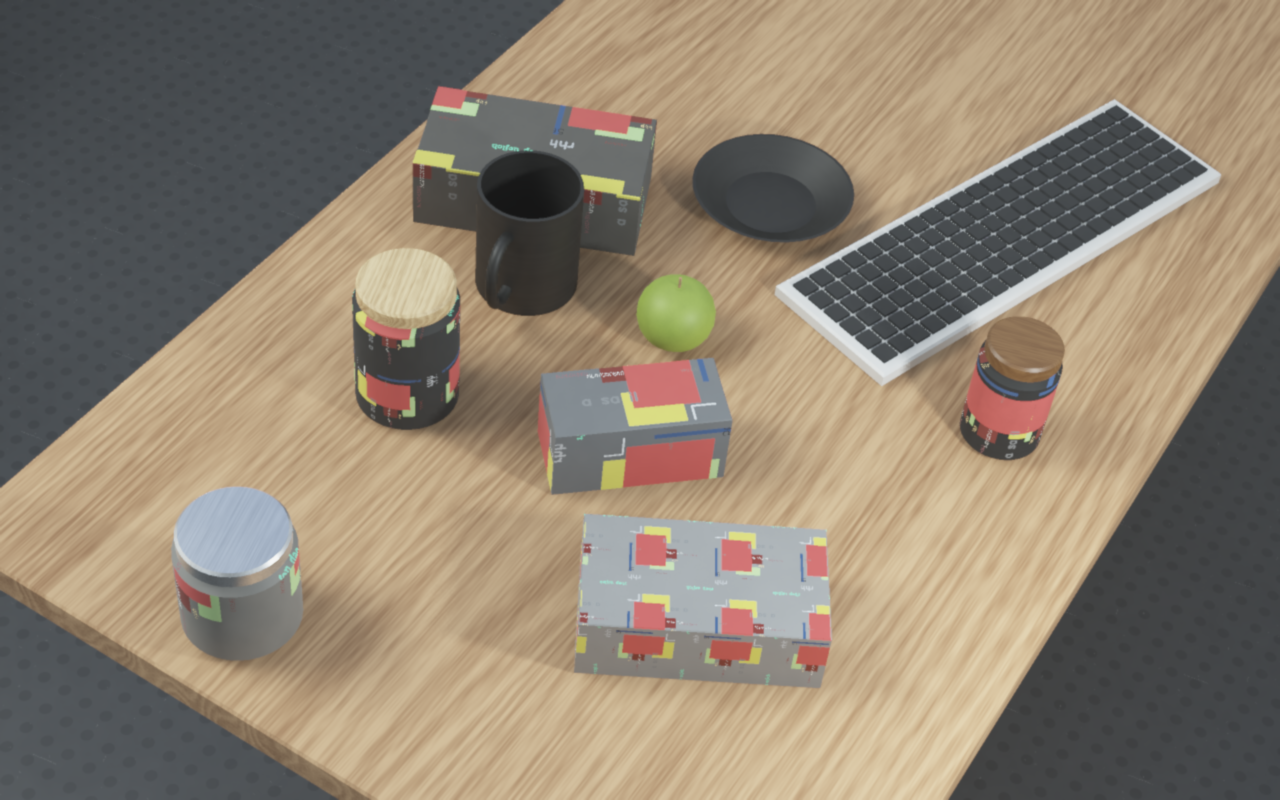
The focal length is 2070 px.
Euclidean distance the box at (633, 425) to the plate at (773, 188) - 1.2 feet
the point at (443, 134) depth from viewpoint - 5.8 feet
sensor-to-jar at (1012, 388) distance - 5.2 feet
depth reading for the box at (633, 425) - 5.1 feet
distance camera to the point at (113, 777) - 6.9 feet
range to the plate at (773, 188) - 6.0 feet
